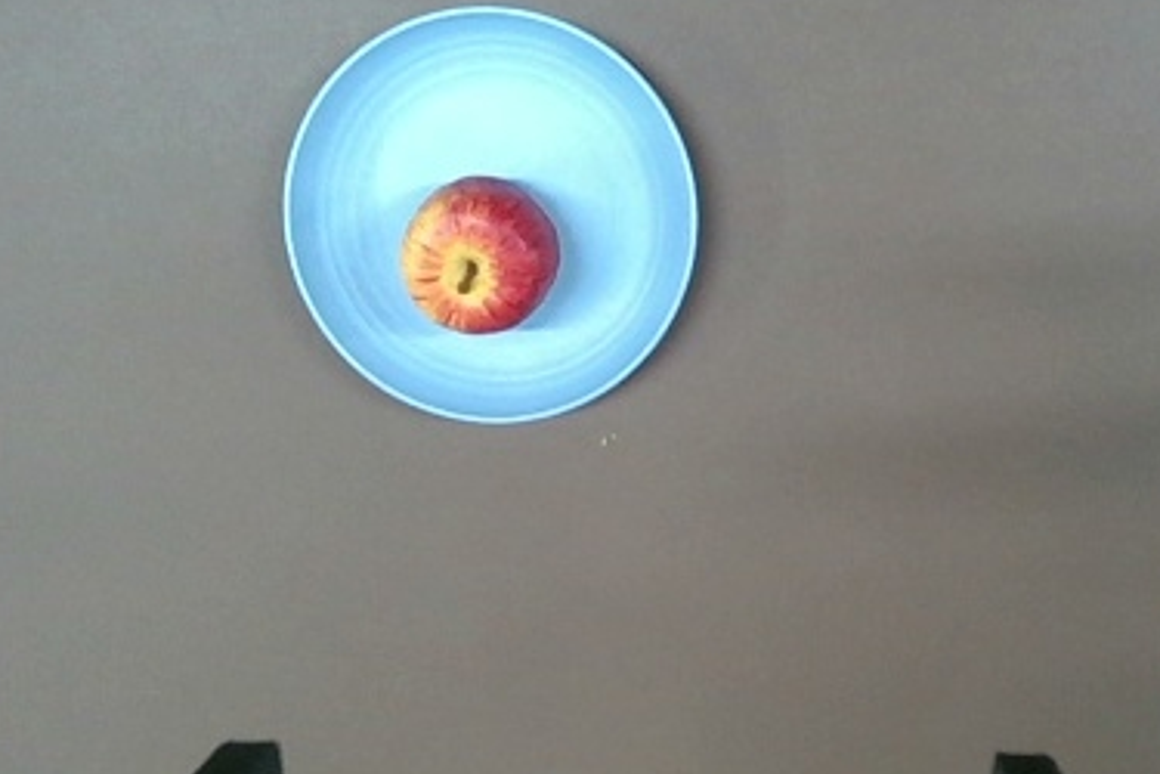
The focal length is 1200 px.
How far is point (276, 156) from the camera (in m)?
0.596
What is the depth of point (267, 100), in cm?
59.1
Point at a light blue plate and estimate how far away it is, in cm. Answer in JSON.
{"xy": [607, 277], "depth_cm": 59.6}
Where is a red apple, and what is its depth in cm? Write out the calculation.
Location: (484, 258)
Endpoints: (403, 256), (558, 256)
Span in the image = 558 − 403 = 155 px
Actual span ≈ 7.0 cm
Depth = focal length × actual span / span in the image = 1200 × 7.0 / 155 = 54.2 cm
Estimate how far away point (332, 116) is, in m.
0.576
